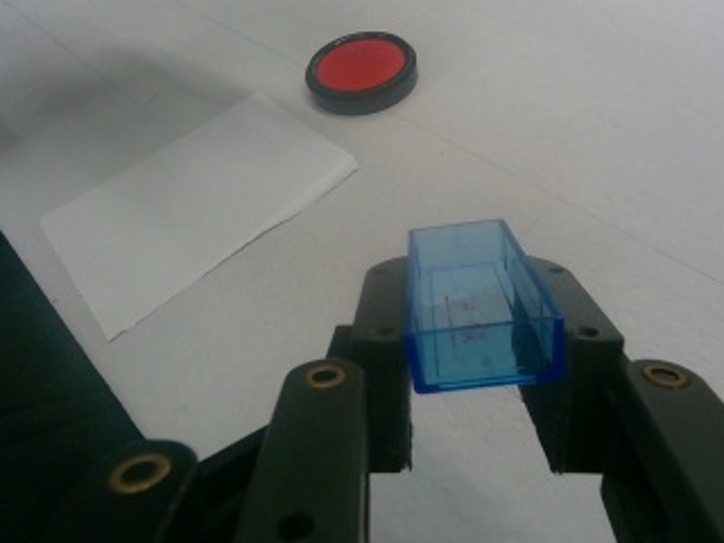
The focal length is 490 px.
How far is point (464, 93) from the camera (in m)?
0.29
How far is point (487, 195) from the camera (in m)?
0.24
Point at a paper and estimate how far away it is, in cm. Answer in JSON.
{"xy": [154, 227], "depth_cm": 25.9}
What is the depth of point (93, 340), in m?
0.22
